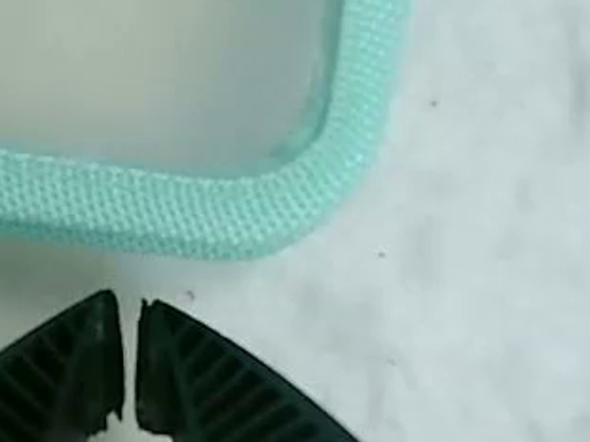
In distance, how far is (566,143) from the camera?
189 mm

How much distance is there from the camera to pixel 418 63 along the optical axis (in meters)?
0.19

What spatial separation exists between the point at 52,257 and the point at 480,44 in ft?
0.33

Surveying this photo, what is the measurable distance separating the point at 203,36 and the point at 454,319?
3.07 inches

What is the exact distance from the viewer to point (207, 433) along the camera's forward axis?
4.28 inches

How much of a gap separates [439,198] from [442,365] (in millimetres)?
34

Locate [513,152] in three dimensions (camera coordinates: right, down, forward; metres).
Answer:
(0.045, -0.014, 0.187)

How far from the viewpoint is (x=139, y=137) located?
6.85 inches

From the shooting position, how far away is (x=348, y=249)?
0.583ft

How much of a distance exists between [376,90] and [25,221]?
2.40 inches

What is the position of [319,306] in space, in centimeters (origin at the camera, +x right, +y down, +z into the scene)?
(0.5, 1.7, 17.5)

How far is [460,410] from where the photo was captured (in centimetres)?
17.6

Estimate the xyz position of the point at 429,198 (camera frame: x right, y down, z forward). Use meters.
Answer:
(0.028, -0.005, 0.182)

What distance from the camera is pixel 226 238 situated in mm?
134

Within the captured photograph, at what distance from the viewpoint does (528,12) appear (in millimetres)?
192

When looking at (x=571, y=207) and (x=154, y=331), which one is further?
(x=571, y=207)

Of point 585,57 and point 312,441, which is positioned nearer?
point 312,441

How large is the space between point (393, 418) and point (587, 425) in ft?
0.13

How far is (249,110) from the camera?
0.18m

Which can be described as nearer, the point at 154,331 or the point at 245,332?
the point at 154,331

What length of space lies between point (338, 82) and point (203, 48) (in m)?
0.05
